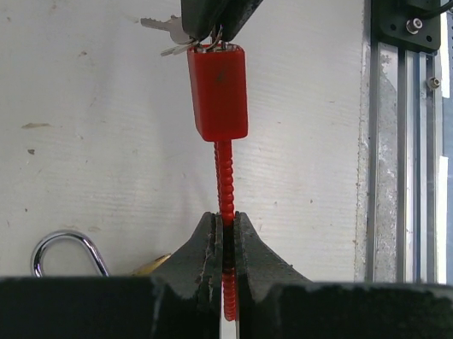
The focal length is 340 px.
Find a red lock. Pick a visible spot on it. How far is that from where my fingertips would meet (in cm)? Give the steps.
Where the fingertips would meet: pixel (229, 220), depth ≈ 14.9 cm
Red lock: pixel (216, 72), depth ≈ 10.8 cm
Ahead = object depth - fingertip depth = 10.8 - 14.9 = -4.1 cm
Right of the fingertips ≈ -0.4 cm
Down from the fingertips ≈ -5.3 cm
Total distance = √(ahead² + right² + down²) = √((-4.1)² + (-0.4)² + (-5.3)²) = 6.7 cm
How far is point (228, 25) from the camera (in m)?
0.112
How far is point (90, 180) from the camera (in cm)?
21.0
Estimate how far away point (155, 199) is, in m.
0.219
